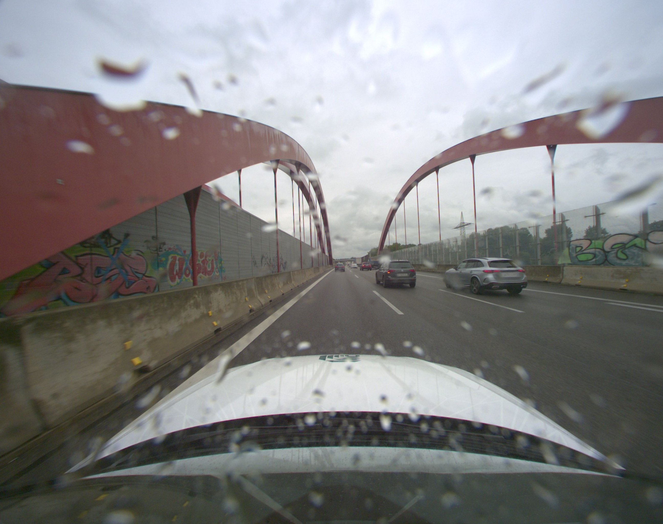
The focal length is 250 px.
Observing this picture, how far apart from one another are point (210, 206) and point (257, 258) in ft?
20.4

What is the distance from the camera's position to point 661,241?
10367mm

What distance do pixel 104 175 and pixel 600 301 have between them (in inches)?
550

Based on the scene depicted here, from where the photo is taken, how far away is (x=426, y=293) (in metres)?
11.4

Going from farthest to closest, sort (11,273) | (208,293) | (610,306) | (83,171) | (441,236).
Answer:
(441,236)
(610,306)
(208,293)
(83,171)
(11,273)

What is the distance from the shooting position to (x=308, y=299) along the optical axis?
10.0m

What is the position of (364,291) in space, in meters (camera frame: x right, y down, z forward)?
(1.43, 1.57, 12.71)

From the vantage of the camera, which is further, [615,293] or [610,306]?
[615,293]

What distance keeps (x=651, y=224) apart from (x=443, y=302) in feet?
34.8

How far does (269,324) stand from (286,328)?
0.65m

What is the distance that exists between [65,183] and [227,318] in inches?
140

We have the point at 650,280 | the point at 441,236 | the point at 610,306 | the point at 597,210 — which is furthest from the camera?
the point at 441,236

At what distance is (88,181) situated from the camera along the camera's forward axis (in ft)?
12.3

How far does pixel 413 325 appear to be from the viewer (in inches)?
229

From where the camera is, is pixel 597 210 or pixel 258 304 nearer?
pixel 258 304

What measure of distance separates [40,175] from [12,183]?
35 centimetres

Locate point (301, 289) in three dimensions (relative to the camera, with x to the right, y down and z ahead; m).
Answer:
(-1.99, 1.65, 14.25)

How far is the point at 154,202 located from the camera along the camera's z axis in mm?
5106

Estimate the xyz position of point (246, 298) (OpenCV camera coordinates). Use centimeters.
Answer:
(-265, 111, 733)

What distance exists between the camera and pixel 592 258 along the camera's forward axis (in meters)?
13.3

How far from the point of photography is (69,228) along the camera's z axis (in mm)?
3520

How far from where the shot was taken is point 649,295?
966 cm
